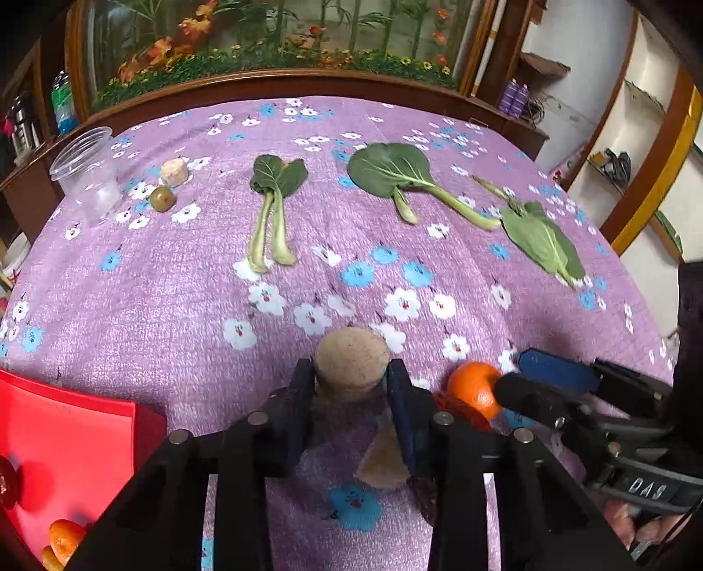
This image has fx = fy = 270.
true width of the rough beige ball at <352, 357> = 3.4 centimetres
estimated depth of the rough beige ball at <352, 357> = 11.8 centimetres
